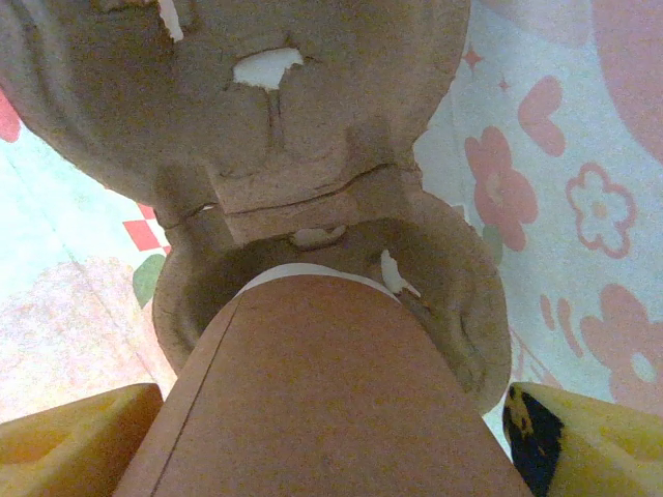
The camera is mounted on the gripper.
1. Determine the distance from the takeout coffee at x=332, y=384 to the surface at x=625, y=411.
Around 5.4 centimetres.
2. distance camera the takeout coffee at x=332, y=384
Around 6.9 centimetres.
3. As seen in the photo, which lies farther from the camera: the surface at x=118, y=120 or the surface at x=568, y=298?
The surface at x=568, y=298.
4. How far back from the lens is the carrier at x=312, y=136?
Around 12.6 centimetres.
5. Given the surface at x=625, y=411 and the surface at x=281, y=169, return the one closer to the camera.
The surface at x=625, y=411.
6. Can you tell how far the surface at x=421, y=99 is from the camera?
Around 12.5 centimetres.
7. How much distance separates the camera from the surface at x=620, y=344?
Around 20.7 centimetres.
